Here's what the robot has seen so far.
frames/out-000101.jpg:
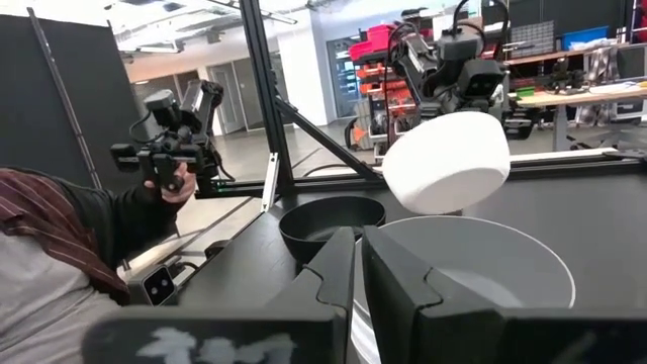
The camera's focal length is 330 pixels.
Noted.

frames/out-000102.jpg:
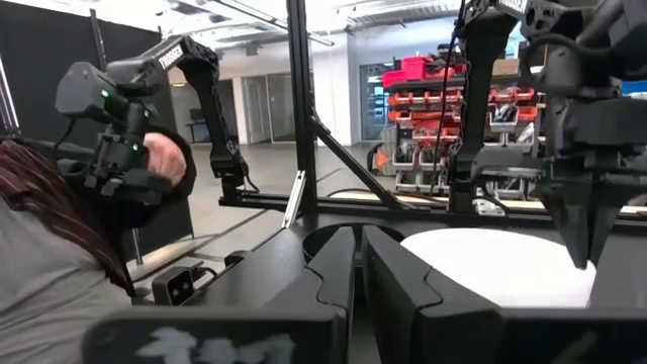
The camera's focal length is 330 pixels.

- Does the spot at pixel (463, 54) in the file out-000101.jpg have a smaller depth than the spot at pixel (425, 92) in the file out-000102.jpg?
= yes
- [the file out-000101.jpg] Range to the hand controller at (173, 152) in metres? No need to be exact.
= 0.5
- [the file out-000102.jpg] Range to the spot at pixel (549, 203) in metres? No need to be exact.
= 0.3
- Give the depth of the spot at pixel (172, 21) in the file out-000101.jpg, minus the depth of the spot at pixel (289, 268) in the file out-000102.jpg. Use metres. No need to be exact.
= 4.0
